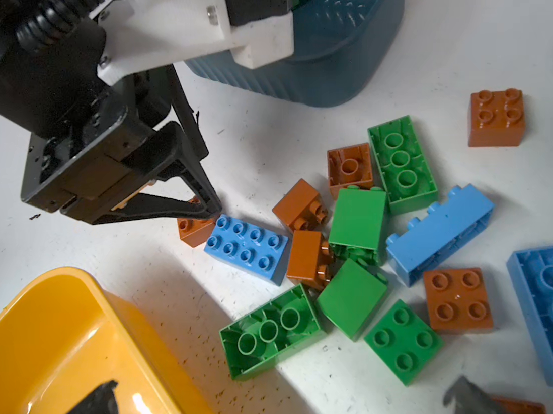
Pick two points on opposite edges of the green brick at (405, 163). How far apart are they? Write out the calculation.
Physical span ≈ 3.3 cm
Edge pixels: (380, 171), (426, 158)
Span in the image = √((426 - 380)² + (171 - 158)²) = 48 px
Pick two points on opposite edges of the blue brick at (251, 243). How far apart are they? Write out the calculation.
Physical span ≈ 3.1 cm
Edge pixels: (241, 268), (259, 227)
Span in the image = √((259 - 241)² + (268 - 227)²) = 45 px
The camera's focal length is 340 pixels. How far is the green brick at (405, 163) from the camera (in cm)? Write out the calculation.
Distance from the camera = focal length · physical span / span in the image = 340 · 3.3 / 48 = 23.4 cm
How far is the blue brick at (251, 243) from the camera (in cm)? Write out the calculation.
Distance from the camera = focal length · physical span / span in the image = 340 · 3.1 / 45 = 23.4 cm
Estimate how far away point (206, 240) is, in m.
0.287
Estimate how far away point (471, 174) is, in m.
0.241
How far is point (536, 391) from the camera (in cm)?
18.0
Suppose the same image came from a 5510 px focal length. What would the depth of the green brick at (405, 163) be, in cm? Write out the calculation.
Distance from the camera = focal length · physical span / span in the image = 5510 · 3.3 / 48 = 378.8 cm
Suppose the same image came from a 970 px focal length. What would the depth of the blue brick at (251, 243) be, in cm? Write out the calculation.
Distance from the camera = focal length · physical span / span in the image = 970 · 3.1 / 45 = 66.8 cm
